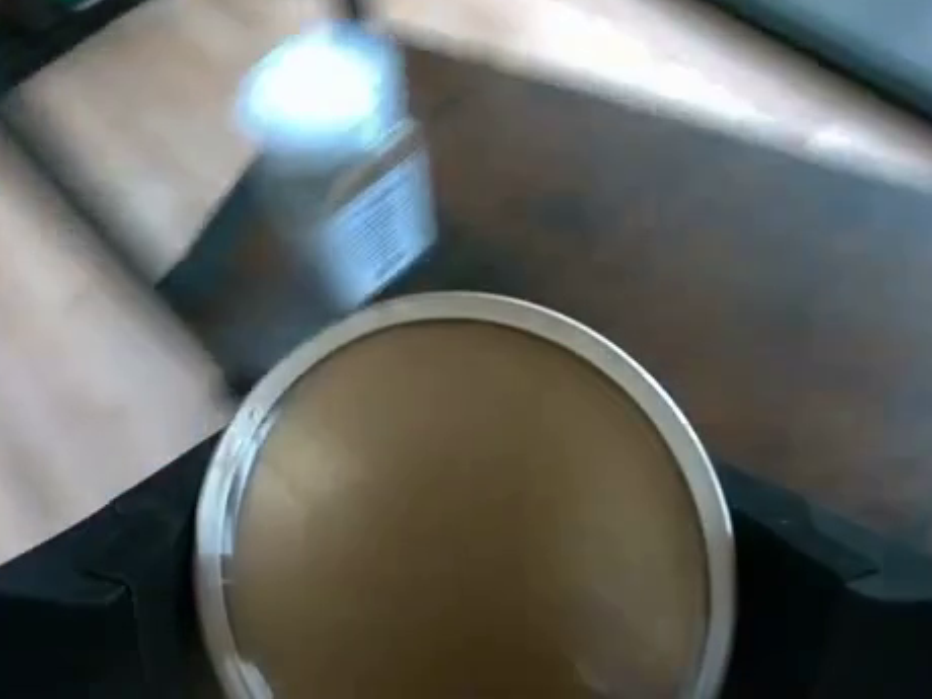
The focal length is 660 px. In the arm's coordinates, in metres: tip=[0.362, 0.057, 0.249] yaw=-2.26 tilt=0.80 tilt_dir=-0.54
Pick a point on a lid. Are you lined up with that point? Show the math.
Lid: pixel (467, 544)
Where the gripper would land if lowered vertically: (441, 450)
Error right in the image ≈ 0.004 m
Error up in the image ≈ -0.019 m
Image right, in the arm's axes = (cos(yaw), sin(yaw)) = (cos(-2.26), sin(-2.26)) = (-0.636, -0.772)
Image up, in the arm's axes = (-sin(yaw), cos(yaw)) = (0.772, -0.636)
Move = error right × image right + error up × image up = 0.004 × (-0.636, -0.772) + (-0.019) × (0.772, -0.636) = (-0.017, 0.009) m
Goal = tip + move = (0.362, 0.057) + (-0.017, 0.009) = (0.345, 0.066) m
Length of the move = √((-0.017)² + 0.009²) = 0.019 m
Lined up (within 0.02 m)? 0.019 < 0.02, so yes
